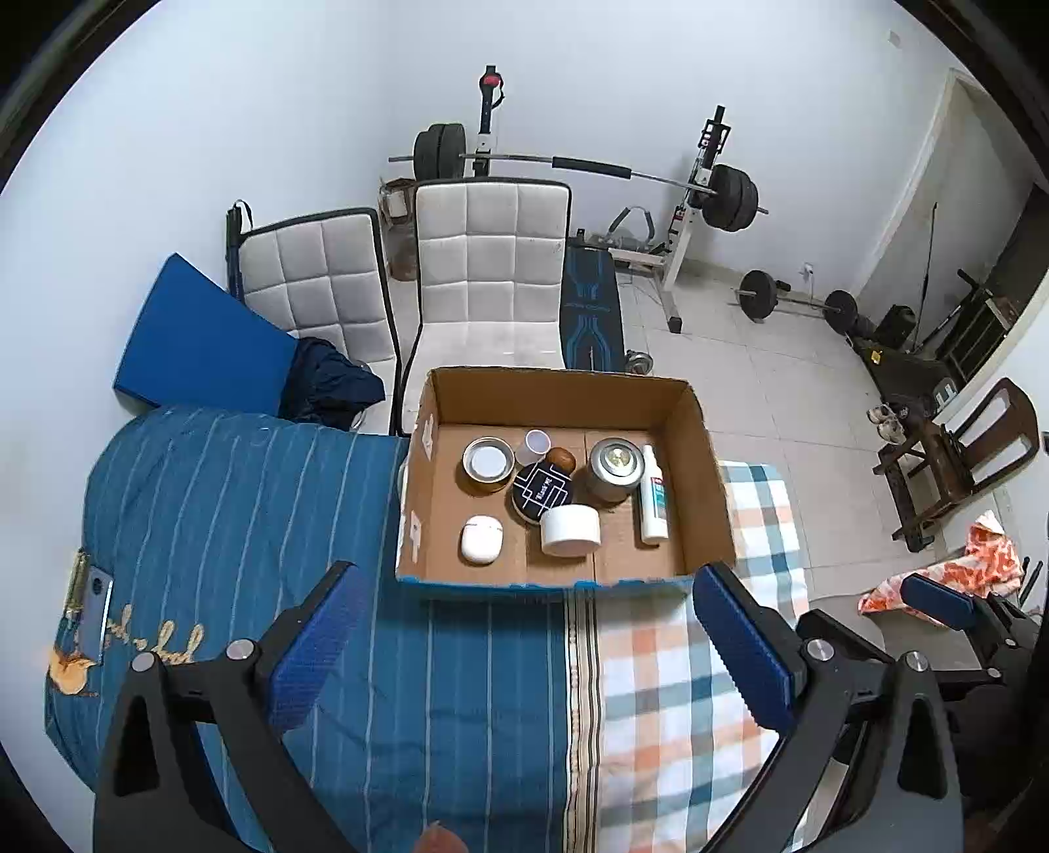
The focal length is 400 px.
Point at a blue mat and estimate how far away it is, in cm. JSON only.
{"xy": [197, 335], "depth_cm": 57.4}
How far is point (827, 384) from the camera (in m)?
1.715
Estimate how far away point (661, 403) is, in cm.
50.3
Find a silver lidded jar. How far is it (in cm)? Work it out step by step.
Pixel: (489, 464)
Endpoints: (469, 443), (507, 481)
Size in pixels = √((507 - 469)² + (481 - 443)²) = 54 px
Physical size ≈ 6.8 cm
Depth = focal length × physical size / size in pixels = 400 × 6.8 / 54 = 50.4 cm
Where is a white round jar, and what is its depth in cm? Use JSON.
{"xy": [571, 530], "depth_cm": 41.0}
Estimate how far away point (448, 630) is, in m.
0.395
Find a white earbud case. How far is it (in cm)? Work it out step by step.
Pixel: (480, 540)
Endpoints: (477, 565), (484, 516)
Size in pixels = √((484 - 477)² + (565 - 516)²) = 49 px
Physical size ≈ 5.6 cm
Depth = focal length × physical size / size in pixels = 400 × 5.6 / 49 = 45.7 cm
